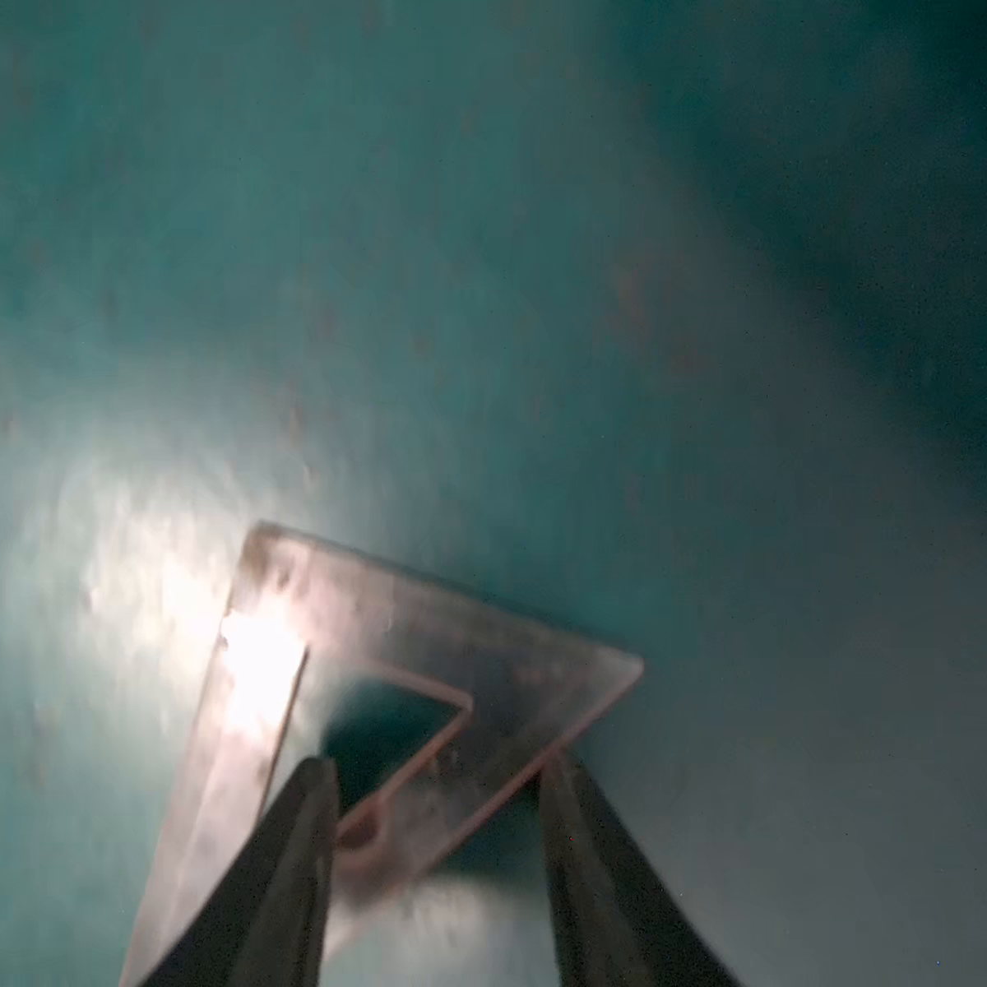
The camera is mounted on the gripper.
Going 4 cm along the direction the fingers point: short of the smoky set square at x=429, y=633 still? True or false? false
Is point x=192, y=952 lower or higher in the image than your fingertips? lower
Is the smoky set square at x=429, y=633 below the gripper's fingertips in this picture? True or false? false
